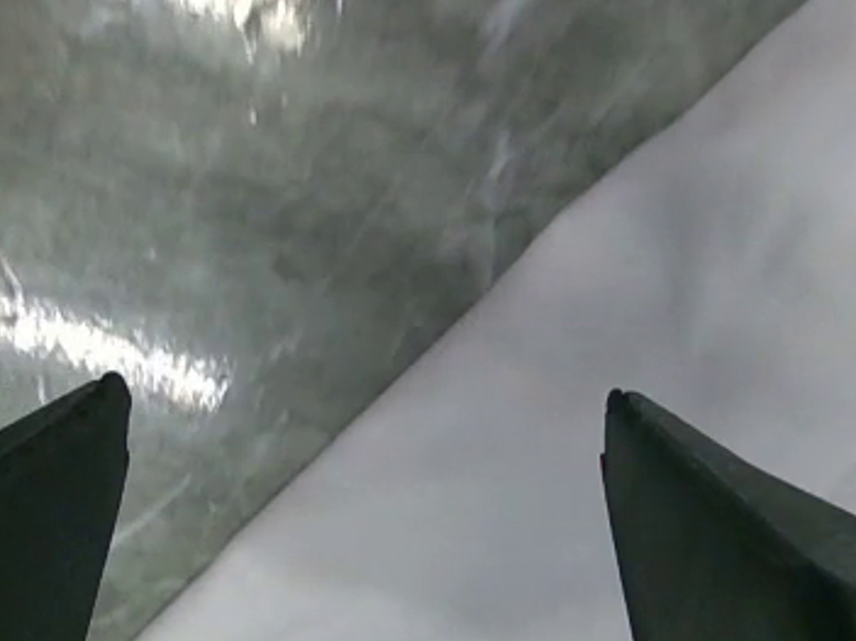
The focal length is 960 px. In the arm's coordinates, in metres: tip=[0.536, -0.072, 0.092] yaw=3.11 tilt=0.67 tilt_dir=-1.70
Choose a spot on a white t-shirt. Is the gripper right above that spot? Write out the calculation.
White t-shirt: pixel (796, 315)
Where the gripper would land: (353, 302)
Gap right in the picture: about 0.105 m
Gap up in the picture: about -0.003 m
Picture right, in the arm's axes = (cos(yaw), sin(yaw)) = (cos(3.11), sin(3.11)) = (-1.000, 0.032)
Picture up, in the arm's axes = (-sin(yaw), cos(yaw)) = (-0.032, -1.000)
Move = gap right * picture right + gap up * picture up = 0.105 * (-1.000, 0.032) + (-0.003) * (-0.032, -1.000) = (-0.105, 0.006) m
New position = tip + move = (0.536, -0.072) + (-0.105, 0.006) = (0.431, -0.066) m
Distance to move = sqrt((-0.105)^2 + 0.006^2) = 0.105 m
Lined up (within 0.02 m)? 0.105 >= 0.02, so no
